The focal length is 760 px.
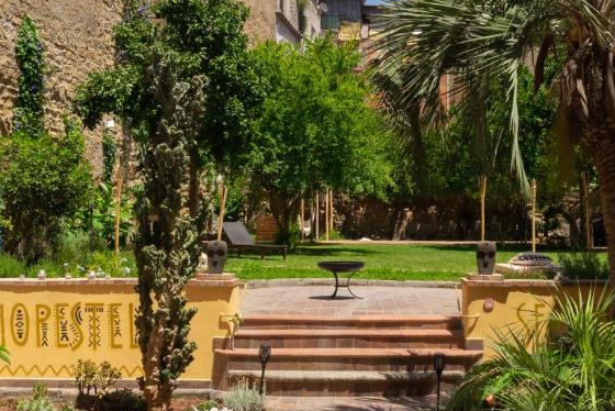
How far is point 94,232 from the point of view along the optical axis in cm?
1627

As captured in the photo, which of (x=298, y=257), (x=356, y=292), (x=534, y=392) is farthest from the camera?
(x=298, y=257)

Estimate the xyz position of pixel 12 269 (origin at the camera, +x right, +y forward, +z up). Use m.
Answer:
(-4.02, 10.72, -0.87)

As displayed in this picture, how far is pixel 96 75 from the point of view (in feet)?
58.1

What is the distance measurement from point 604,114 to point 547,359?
2338mm

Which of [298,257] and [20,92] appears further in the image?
[298,257]

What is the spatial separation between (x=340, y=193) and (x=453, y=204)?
4.78m

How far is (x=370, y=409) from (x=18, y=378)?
429cm

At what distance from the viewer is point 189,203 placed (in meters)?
7.79

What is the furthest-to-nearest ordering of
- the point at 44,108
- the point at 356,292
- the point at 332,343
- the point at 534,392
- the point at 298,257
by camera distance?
the point at 298,257 → the point at 44,108 → the point at 356,292 → the point at 332,343 → the point at 534,392

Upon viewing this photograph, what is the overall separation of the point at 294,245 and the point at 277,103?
4572 millimetres

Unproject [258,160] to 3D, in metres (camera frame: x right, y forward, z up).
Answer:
(-1.32, 20.95, 1.22)

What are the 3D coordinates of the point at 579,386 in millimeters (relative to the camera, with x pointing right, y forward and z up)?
(2285, 6348, -1516)

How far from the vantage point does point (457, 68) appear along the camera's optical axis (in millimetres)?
7377

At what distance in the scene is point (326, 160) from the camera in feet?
70.9

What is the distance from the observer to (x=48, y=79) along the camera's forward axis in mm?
16702

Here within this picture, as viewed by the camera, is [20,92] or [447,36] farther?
[20,92]

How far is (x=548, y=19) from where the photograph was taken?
6799 millimetres

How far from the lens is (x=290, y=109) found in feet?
70.7

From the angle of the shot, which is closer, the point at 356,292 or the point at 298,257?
the point at 356,292

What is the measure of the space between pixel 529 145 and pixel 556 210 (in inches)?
183

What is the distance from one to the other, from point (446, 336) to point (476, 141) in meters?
3.26

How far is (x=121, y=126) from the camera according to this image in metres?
20.0
